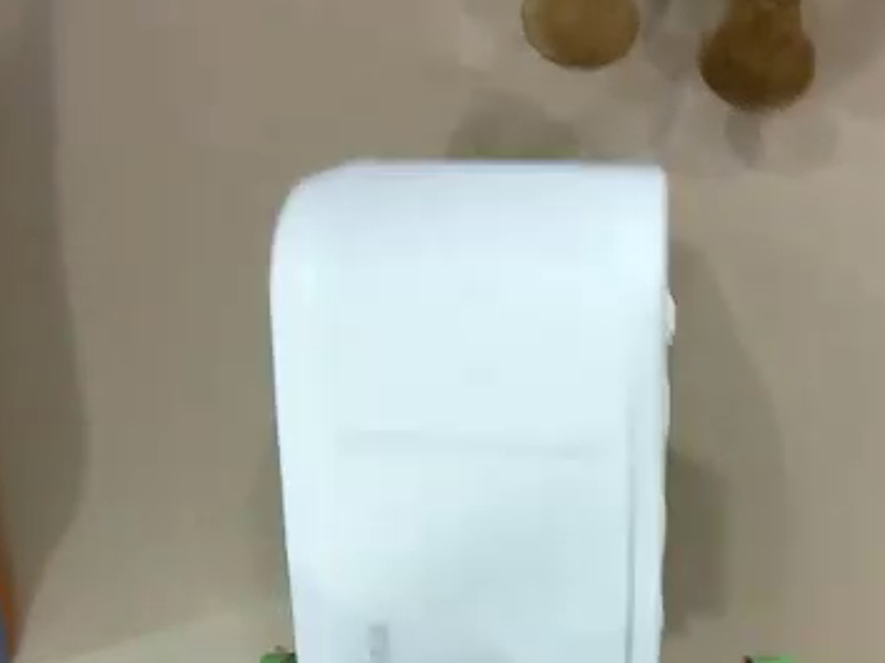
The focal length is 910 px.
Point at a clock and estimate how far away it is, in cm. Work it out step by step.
Position in the image: (473, 551)
Edge pixels: (291, 585), (661, 585)
Size in pixels = 661 - 291 = 370 px
Real size ~ 4.5 cm
Depth = focal length * real size / size in pixels = 910 * 4.5 / 370 = 11.1 cm
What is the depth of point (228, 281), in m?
0.176
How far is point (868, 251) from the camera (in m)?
0.152
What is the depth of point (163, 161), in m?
0.174
